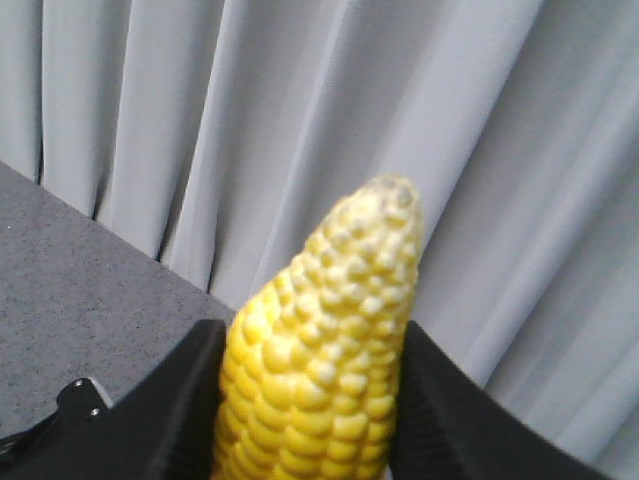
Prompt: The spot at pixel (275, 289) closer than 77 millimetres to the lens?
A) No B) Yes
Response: A)

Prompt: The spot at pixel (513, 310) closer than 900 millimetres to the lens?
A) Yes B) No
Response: A)

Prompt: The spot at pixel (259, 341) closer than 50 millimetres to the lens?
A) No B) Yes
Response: A)

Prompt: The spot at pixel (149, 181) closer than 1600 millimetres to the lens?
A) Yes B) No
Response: A)

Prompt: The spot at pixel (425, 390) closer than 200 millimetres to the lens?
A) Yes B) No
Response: A)

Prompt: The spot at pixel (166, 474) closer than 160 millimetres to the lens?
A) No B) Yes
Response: B)

